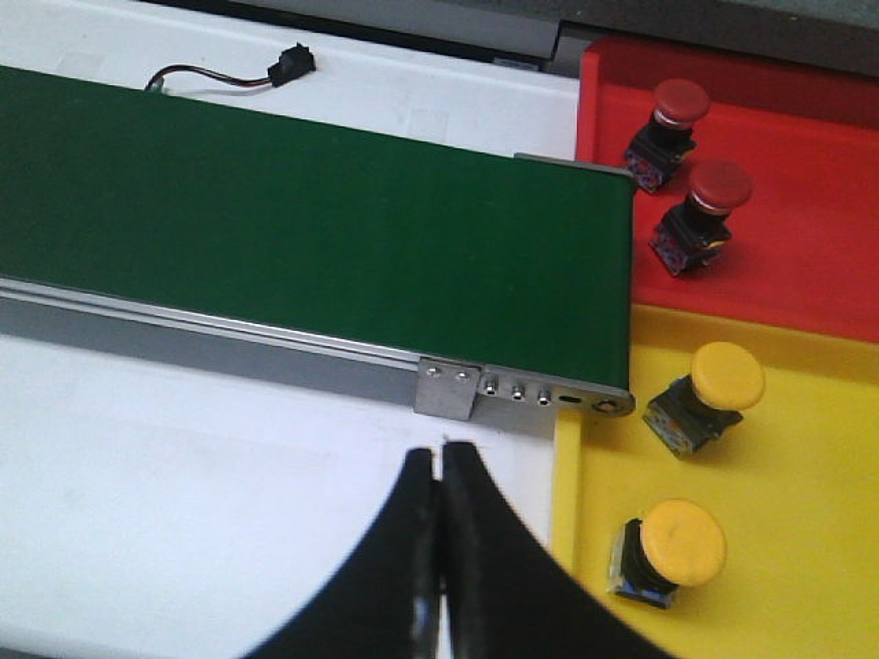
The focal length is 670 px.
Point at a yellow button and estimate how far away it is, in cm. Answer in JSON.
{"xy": [681, 538], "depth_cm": 30.3}
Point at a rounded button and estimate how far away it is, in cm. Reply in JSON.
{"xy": [718, 181], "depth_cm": 41.6}
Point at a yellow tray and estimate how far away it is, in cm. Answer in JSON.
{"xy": [789, 479], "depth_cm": 40.1}
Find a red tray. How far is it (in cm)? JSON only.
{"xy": [798, 267], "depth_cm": 48.2}
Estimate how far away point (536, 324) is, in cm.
36.6
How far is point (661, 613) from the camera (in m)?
0.357
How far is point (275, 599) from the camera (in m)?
0.352
